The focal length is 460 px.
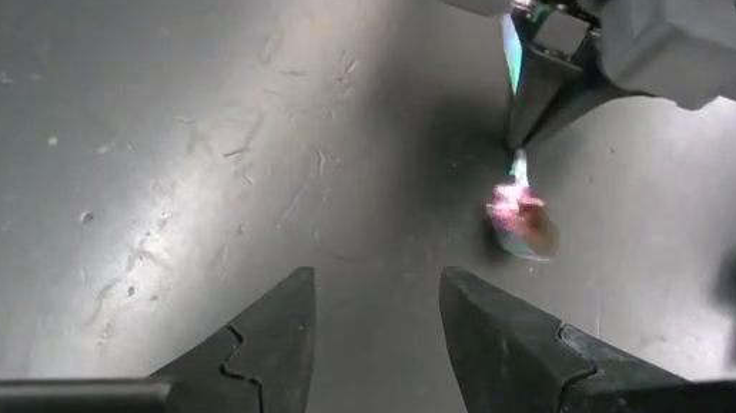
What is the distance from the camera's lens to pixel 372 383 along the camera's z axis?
0.778 feet

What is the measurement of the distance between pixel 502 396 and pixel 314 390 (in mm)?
170

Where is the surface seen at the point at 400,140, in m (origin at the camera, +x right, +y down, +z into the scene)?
(0.019, -0.040, 0.279)

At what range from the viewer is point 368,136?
275 millimetres

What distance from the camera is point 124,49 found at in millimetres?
250

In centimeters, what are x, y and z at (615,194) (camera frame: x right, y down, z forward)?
(16.0, -0.8, 31.0)

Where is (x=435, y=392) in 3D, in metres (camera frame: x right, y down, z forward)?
(0.035, 0.098, 0.245)

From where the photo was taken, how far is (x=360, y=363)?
0.239 meters

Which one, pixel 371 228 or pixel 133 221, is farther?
pixel 371 228

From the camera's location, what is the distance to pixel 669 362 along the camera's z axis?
286mm

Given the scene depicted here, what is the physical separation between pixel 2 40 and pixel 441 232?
0.263m

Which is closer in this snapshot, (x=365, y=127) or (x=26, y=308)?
(x=26, y=308)

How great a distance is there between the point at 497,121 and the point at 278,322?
255mm

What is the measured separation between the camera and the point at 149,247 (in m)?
0.227

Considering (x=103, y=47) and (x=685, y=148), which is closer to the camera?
(x=103, y=47)

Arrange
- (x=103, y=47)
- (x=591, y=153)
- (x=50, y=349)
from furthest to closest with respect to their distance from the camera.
1. (x=591, y=153)
2. (x=103, y=47)
3. (x=50, y=349)

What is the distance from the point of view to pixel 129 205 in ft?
0.753

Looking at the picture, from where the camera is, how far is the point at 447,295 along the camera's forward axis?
0.103m

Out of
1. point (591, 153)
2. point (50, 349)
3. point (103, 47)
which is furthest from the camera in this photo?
point (591, 153)

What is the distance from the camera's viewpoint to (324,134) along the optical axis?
26.7cm

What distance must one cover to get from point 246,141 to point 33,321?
13.6cm

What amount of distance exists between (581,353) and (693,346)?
0.291 meters
